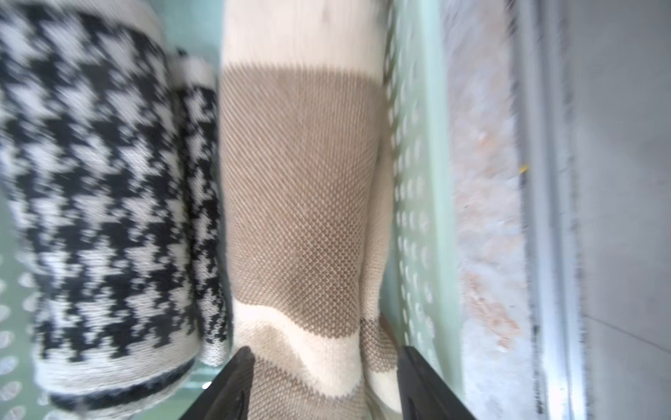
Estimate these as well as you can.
So how far away from us is the spot at (345, 271) in this picture? Reply in plain English.
Estimated at 11.5 centimeters.
Range to the spot at (71, 65)? Reply in plain English.
Roughly 12.0 centimeters from the viewpoint.
How far off is the spot at (132, 142) from whoever took this picture? Reply in plain English.
13.7 centimeters from the camera.
Report the point-to-point distance between the spot at (71, 65) and the spot at (95, 84). Reply in plain English.
Close to 1.1 centimeters.
